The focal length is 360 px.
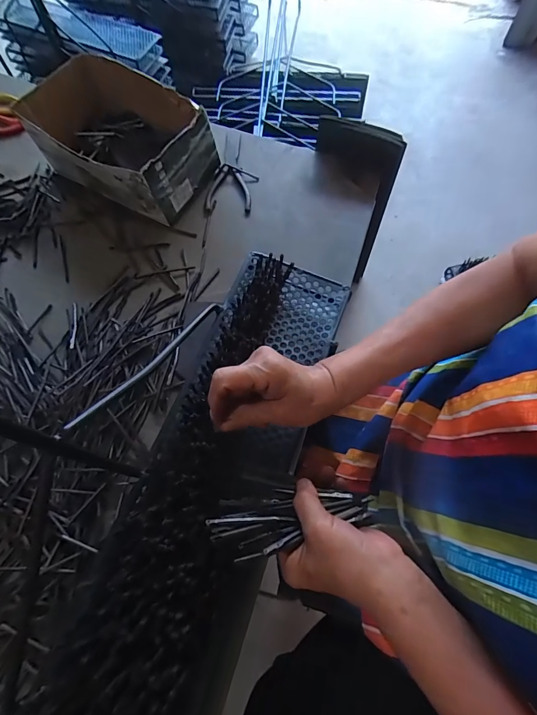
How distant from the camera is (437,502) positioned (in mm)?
315

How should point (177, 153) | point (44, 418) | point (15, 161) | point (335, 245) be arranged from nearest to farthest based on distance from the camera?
point (44, 418) → point (177, 153) → point (335, 245) → point (15, 161)

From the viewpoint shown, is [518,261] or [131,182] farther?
[131,182]

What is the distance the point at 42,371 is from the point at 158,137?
0.47m

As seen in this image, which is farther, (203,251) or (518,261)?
(203,251)

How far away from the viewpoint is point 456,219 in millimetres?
1451

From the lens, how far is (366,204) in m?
0.64

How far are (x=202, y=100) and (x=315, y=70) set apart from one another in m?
0.47

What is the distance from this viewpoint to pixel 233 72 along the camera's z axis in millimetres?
1517

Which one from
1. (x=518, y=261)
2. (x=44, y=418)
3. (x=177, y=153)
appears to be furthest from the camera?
(x=177, y=153)

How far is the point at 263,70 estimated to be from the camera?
147.4 cm

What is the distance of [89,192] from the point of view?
681mm

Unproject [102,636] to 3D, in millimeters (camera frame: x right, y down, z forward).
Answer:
(-140, 236, 305)

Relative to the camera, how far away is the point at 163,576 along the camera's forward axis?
32.2 centimetres

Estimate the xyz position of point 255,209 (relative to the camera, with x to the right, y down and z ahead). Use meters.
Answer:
(-0.023, -0.260, 0.641)

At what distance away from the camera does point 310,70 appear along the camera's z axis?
1483 mm

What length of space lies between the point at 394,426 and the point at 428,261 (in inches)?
42.24

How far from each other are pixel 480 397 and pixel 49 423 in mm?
496

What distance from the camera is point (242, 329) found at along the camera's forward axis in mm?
443

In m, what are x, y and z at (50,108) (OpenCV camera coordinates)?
(-0.392, -0.448, 0.658)

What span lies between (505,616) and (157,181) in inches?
24.98

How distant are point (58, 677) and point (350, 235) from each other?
65.1 centimetres

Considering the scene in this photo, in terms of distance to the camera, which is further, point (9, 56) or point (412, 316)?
point (9, 56)
